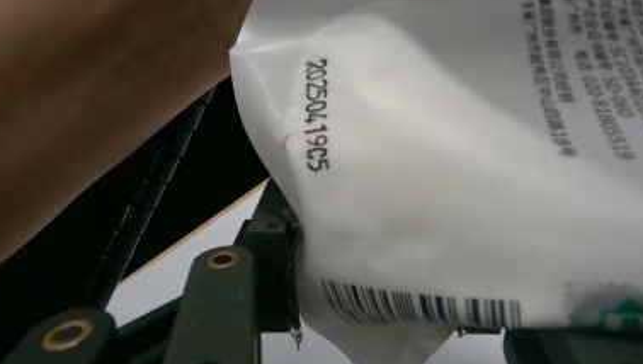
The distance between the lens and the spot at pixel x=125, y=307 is 34.1 centimetres.
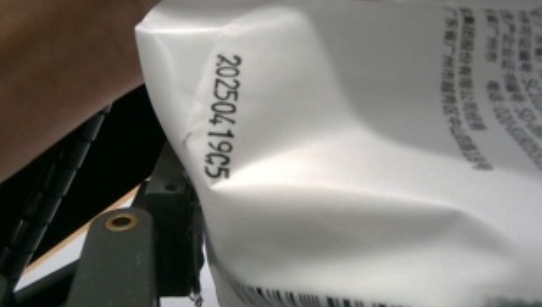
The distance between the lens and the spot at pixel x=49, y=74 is 7.8 centimetres.
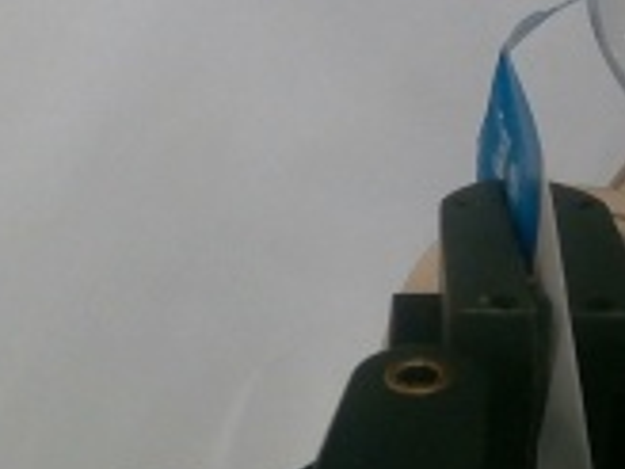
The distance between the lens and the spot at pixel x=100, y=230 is 26.0 centimetres.
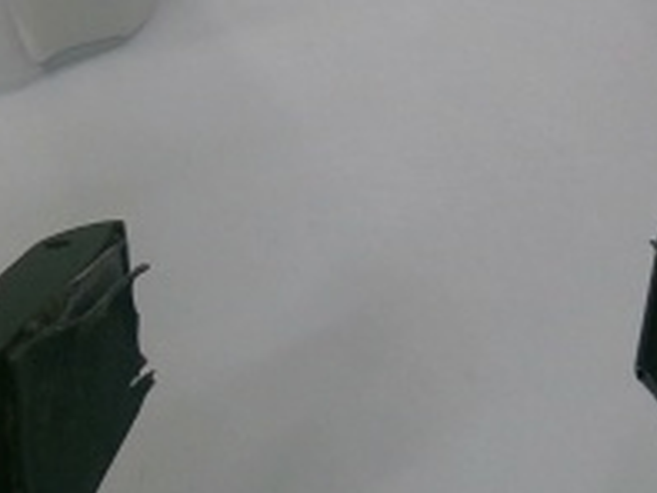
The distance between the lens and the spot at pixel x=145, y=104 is 21.0 centimetres.
